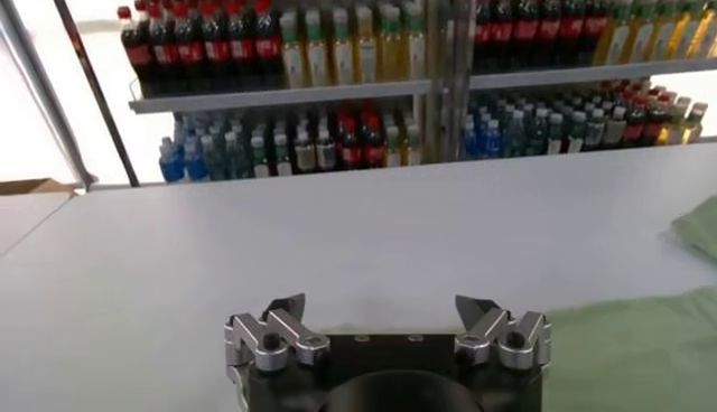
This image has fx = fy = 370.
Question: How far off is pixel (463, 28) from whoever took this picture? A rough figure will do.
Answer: 95 cm

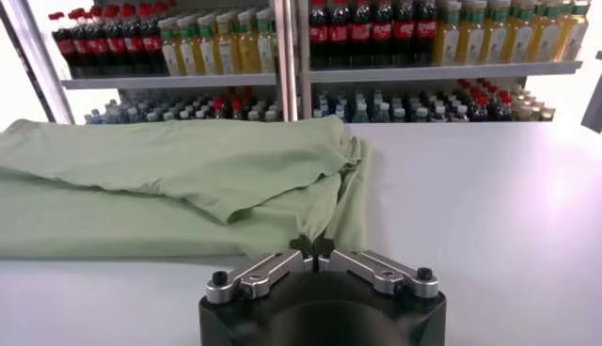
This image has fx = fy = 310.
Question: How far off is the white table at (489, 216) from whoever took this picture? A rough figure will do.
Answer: 26 cm

